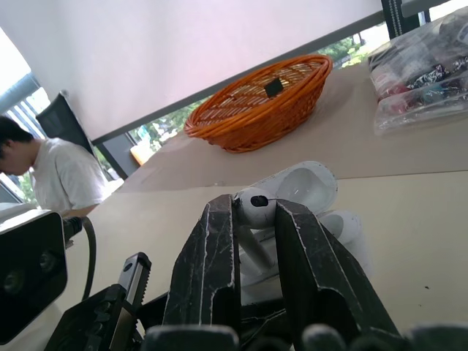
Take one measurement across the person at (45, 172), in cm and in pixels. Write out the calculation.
Real span ~ 25.6 cm
Edges: (36, 197), (59, 138)
Apparent span = sqrt((59 - 36)**2 + (197 - 138)**2) = 63 px
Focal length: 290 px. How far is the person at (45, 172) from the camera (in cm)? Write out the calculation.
Distance from the camera = focal length * real span / apparent span = 290 * 25.6 / 63 = 117.8 cm
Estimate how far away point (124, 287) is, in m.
0.137
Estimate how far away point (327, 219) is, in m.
0.107
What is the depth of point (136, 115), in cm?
108.5
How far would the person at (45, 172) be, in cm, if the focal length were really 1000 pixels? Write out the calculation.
Distance from the camera = focal length * real span / apparent span = 1000 * 25.6 / 63 = 406.3 cm
